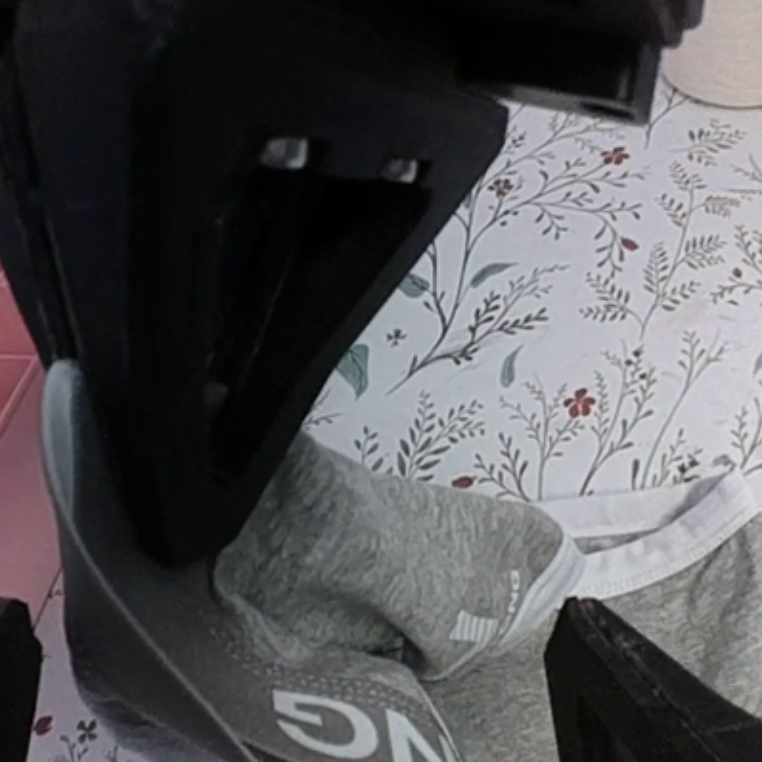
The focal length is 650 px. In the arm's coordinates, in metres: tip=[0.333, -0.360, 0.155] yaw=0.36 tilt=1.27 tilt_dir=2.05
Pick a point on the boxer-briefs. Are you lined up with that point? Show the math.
Boxer-briefs: pixel (357, 573)
Where the gripper would land if lowered vertically: (443, 743)
Gap right in the picture ~ 0.007 m (as if seen from straight overhead; perspective puts the point's pixel left of the landing spot)
Gap up in the picture ~ 0.018 m
Picture right, in the arm's axes = (cos(yaw), sin(yaw)) = (cos(0.36), sin(0.36)) = (0.936, 0.352)
Picture up, in the arm's axes = (-sin(yaw), cos(yaw)) = (-0.352, 0.936)
Move = gap right * picture right + gap up * picture up = 0.007 * (0.936, 0.352) + 0.018 * (-0.352, 0.936) = (0.000, 0.019) m
Goal = tip + move = (0.333, -0.360) + (0.000, 0.019) = (0.333, -0.341) m
Distance to move = sqrt(0.000**2 + 0.019**2) = 0.019 m
Lined up (within 0.02 m)? 0.019 < 0.02, so yes
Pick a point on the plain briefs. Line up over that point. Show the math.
Plain briefs: pixel (726, 617)
Where the gripper would land if lowered vertically: (443, 743)
Gap right in the picture ~ 0.103 m
Gap up in the picture ~ 0.018 m
Picture right, in the arm's axes = (cos(yaw), sin(yaw)) = (cos(0.36), sin(0.36)) = (0.936, 0.352)
Picture up, in the arm's axes = (-sin(yaw), cos(yaw)) = (-0.352, 0.936)
Move = gap right * picture right + gap up * picture up = 0.103 * (0.936, 0.352) + 0.018 * (-0.352, 0.936) = (0.090, 0.053) m
Goal = tip + move = (0.333, -0.360) + (0.090, 0.053) = (0.423, -0.307) m
Distance to move = sqrt(0.090**2 + 0.053**2) = 0.104 m
Lined up before moving (within 0.02 m)? 0.104 >= 0.02, so no
